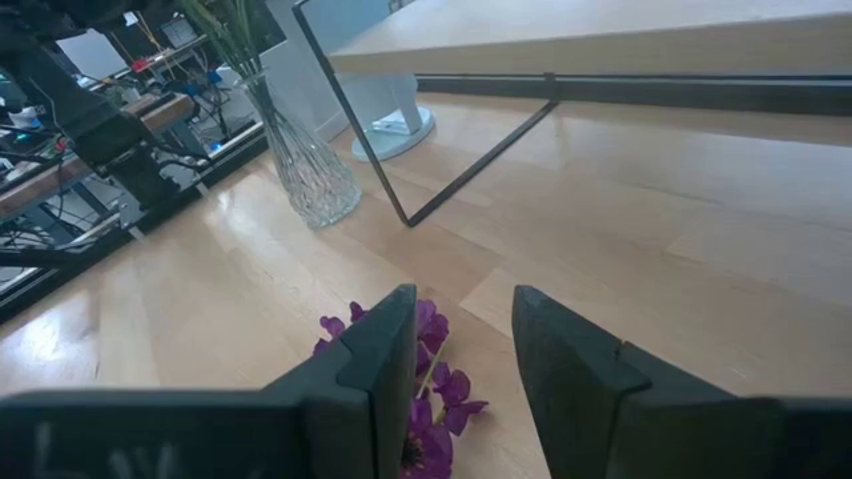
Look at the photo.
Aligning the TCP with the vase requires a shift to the left.
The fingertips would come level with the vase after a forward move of 30.6 centimeters.
